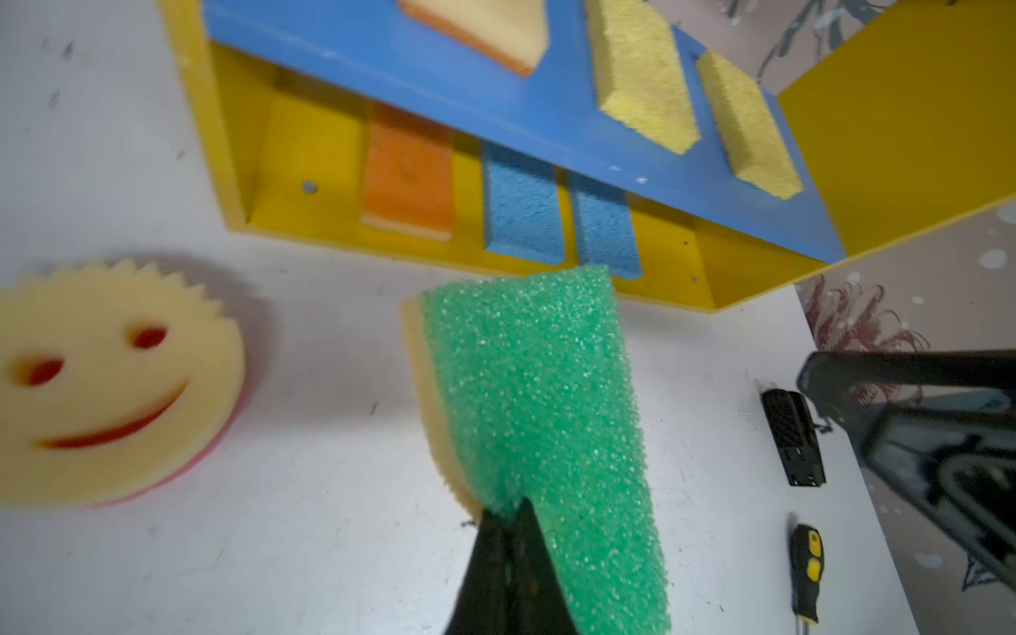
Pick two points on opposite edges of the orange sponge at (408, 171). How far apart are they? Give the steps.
Actual size ≈ 6.6 cm
Edge pixels: (364, 166), (452, 176)
Size in the image = √((452 - 364)² + (176 - 166)²) = 89 px
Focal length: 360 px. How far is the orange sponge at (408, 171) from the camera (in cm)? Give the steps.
Distance from the camera = focal length · actual size / size in the image = 360 · 6.6 / 89 = 26.7 cm
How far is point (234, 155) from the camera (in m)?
0.184
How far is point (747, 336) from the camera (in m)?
0.485
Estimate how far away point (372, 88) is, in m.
0.152
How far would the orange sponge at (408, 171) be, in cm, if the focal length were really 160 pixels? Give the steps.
Distance from the camera = focal length · actual size / size in the image = 160 · 6.6 / 89 = 11.9 cm
